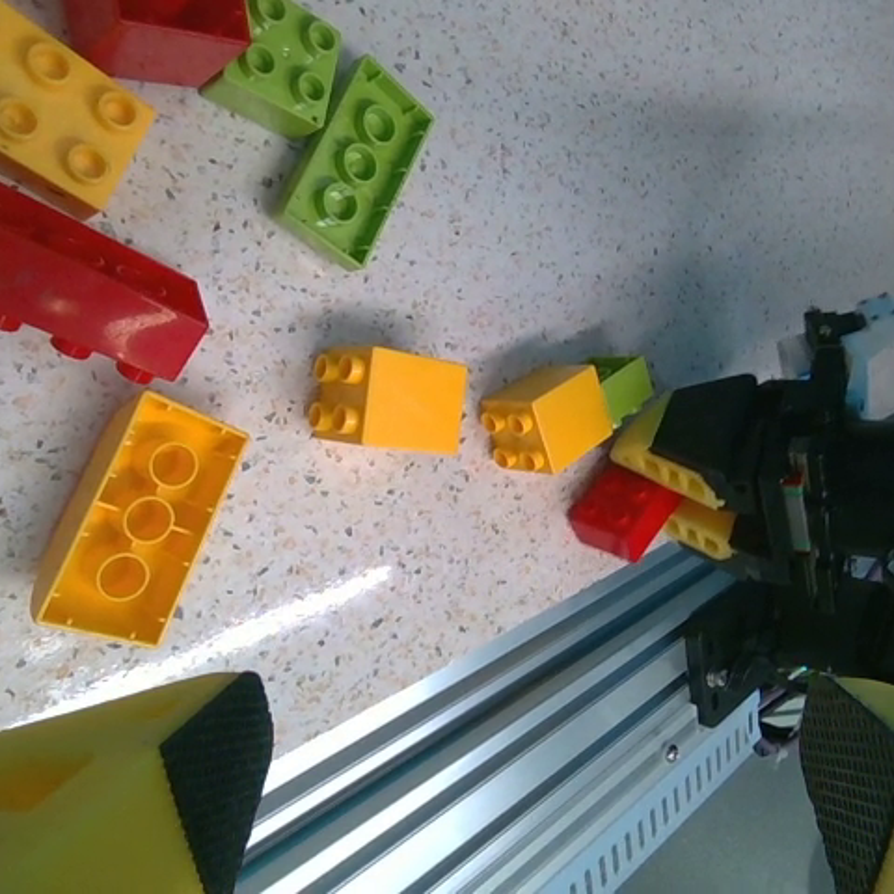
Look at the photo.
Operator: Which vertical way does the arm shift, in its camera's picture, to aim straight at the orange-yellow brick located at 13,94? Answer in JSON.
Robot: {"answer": "up"}
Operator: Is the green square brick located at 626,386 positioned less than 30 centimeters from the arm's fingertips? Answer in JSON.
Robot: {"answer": true}
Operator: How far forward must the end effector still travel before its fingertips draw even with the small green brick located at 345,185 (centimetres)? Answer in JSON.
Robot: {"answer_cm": 17.9}
